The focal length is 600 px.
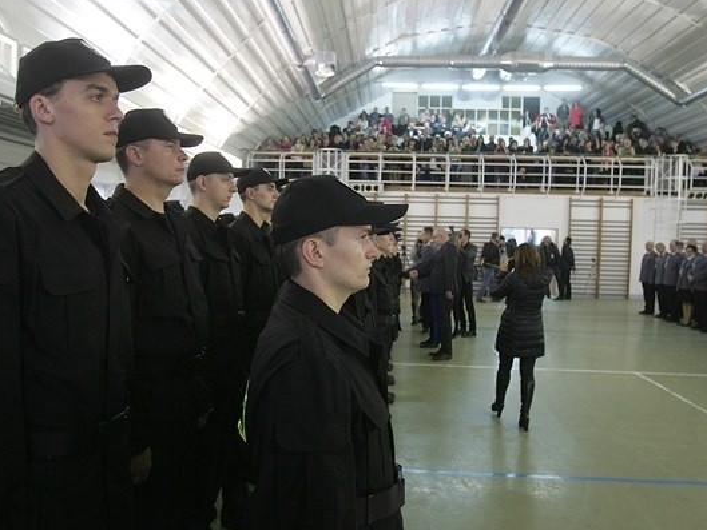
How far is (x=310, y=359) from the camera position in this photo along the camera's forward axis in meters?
1.44

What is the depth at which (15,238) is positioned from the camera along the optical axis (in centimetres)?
150

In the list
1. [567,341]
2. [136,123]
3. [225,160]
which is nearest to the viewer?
[136,123]

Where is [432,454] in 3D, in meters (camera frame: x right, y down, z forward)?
(0.63, 1.53, 4.84)

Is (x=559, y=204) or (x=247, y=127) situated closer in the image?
(x=247, y=127)

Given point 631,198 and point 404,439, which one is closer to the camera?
point 404,439

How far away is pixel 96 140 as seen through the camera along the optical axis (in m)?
1.74

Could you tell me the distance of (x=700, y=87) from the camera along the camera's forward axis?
57.9ft

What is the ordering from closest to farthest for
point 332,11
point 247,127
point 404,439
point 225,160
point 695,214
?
point 225,160 → point 404,439 → point 332,11 → point 247,127 → point 695,214

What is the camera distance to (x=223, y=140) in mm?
14294

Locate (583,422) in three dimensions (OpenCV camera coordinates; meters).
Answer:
(2.18, 1.50, 5.77)

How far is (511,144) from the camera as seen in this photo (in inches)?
754

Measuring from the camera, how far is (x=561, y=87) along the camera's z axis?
2379cm

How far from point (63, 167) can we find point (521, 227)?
17.8m

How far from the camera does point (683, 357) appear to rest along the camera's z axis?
9.35 metres

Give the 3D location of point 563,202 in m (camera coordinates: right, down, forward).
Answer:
(6.35, -1.90, 18.44)

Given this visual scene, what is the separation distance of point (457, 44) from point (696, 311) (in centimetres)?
1202

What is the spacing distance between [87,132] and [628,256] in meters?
19.2

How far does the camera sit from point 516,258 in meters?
5.58

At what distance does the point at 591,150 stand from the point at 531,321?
15.5 m

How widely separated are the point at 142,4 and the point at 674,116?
18.3 metres

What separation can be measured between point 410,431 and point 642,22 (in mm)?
15112
